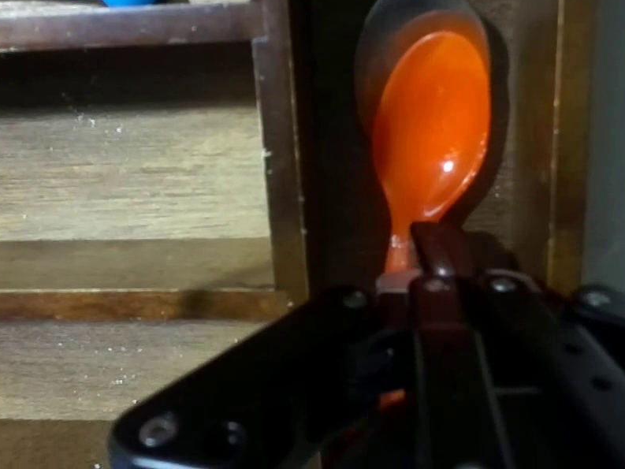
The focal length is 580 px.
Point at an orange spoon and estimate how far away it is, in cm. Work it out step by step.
Position in the image: (422, 64)
Edges: (364, 126), (490, 122)
Span in pixels = √((490 − 364)² + (126 − 122)²) = 126 px
Real span ≈ 3.5 cm
Distance from the camera = focal length × real span / span in pixels = 580 × 3.5 / 126 = 16.1 cm
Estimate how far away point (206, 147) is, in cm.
18.7
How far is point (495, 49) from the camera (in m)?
0.17
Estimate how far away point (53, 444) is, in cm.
20.3
